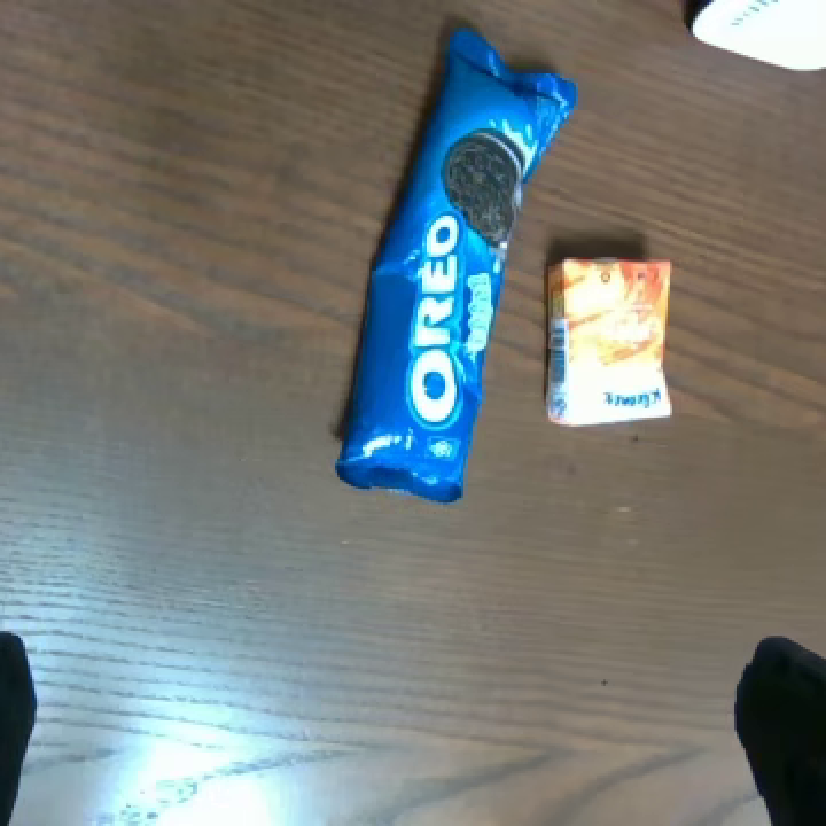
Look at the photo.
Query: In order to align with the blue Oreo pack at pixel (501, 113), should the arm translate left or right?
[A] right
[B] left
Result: [A]
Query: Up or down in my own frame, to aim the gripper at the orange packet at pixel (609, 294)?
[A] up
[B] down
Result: [B]
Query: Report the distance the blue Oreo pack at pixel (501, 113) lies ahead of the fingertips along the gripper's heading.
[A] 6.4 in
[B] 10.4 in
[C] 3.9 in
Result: [B]
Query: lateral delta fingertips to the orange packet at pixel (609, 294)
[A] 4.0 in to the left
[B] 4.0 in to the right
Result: [B]
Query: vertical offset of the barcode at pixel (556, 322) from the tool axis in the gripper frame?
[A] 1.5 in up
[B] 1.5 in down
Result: [B]
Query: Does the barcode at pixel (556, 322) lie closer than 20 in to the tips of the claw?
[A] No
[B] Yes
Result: [B]
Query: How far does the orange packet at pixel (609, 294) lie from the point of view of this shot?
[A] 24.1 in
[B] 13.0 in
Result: [B]
